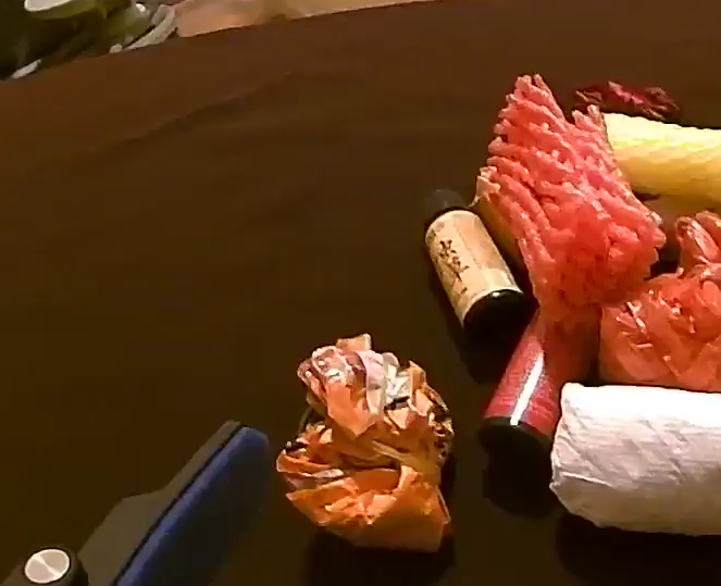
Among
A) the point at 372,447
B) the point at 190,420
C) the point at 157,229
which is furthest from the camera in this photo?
the point at 157,229

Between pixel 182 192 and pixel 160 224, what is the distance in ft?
0.08

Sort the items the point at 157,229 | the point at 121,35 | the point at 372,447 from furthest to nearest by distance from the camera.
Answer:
1. the point at 121,35
2. the point at 157,229
3. the point at 372,447

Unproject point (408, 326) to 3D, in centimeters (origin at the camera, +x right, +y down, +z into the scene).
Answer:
(1.7, 1.2, 23.3)

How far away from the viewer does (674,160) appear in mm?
205

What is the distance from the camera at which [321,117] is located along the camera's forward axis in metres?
0.36

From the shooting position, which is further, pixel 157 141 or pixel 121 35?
pixel 121 35

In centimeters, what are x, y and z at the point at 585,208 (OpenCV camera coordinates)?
(6.0, -2.3, 17.0)

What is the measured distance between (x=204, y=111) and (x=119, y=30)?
214.8 centimetres

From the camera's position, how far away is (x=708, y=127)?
0.904ft

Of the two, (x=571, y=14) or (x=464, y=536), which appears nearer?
(x=464, y=536)

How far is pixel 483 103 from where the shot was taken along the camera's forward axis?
1.092 feet

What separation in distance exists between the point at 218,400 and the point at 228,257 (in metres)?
0.08

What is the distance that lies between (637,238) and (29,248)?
303 millimetres

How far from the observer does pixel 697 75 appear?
1.018 feet

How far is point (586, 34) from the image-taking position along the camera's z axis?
37.0cm

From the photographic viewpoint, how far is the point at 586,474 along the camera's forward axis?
148 millimetres

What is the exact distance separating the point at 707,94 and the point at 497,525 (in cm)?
25.1

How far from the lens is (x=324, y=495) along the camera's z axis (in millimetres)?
164

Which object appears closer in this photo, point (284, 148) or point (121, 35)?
point (284, 148)

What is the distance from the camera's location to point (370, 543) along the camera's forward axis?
0.17 m

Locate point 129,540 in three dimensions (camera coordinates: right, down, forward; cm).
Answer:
(-3.3, 3.4, 8.4)

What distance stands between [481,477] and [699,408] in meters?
0.07
